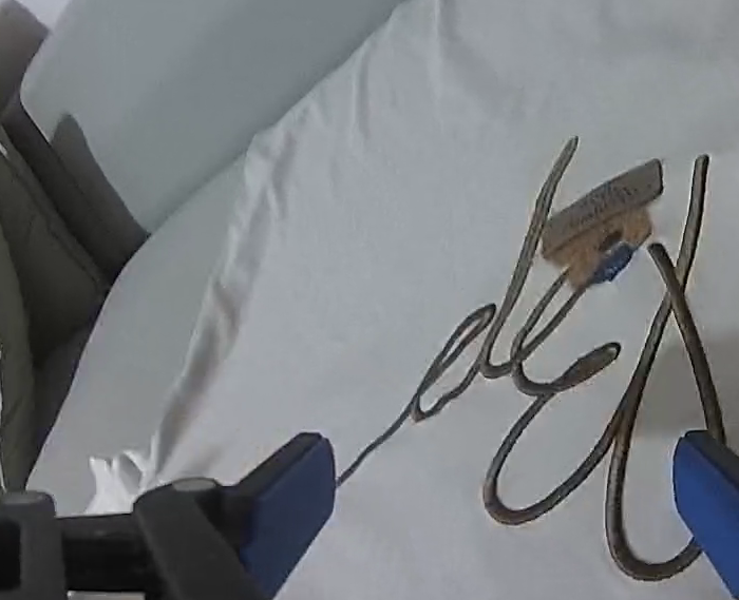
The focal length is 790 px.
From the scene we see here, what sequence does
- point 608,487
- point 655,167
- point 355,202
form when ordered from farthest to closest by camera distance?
point 355,202 → point 655,167 → point 608,487

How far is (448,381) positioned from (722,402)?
0.105 metres

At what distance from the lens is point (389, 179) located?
1.281 ft

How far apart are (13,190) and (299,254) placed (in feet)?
1.904

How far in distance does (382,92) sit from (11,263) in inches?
21.27

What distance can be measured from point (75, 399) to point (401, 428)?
0.545 metres

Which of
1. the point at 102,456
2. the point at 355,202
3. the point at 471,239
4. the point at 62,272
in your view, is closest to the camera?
the point at 471,239

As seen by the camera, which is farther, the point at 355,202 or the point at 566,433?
the point at 355,202

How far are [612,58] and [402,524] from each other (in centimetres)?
19.3

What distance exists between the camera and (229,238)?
1.766 feet

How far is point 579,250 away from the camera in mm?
233

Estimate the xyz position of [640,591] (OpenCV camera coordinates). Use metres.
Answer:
(0.053, 0.060, 0.145)

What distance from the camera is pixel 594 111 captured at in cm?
27.6

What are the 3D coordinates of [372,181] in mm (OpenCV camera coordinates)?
(1, -61, 407)

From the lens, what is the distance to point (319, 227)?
431 millimetres

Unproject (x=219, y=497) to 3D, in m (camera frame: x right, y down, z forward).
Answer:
(-0.020, 0.026, 0.100)

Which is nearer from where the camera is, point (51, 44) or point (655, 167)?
point (655, 167)

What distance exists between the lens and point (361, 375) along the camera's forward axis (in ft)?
0.987

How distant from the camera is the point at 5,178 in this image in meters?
0.846

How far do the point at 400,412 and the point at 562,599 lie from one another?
11.1 centimetres

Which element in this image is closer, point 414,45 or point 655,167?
point 655,167

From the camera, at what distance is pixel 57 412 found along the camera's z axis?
774 mm

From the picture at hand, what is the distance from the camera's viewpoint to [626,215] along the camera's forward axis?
0.734 feet
